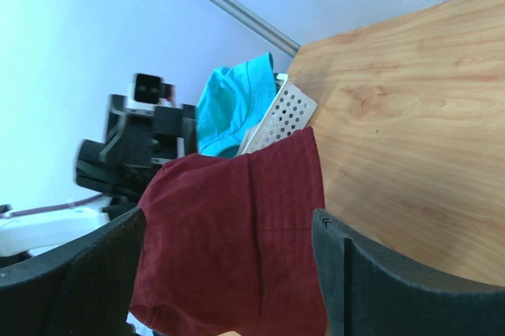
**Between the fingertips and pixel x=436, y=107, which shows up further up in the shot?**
Pixel x=436, y=107 is further up in the shot.

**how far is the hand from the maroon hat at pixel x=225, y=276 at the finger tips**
The maroon hat at pixel x=225, y=276 lies roughly 9.2 cm from the fingertips.

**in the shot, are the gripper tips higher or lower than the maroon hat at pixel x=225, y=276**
In the shot, the gripper tips appear higher than the maroon hat at pixel x=225, y=276.

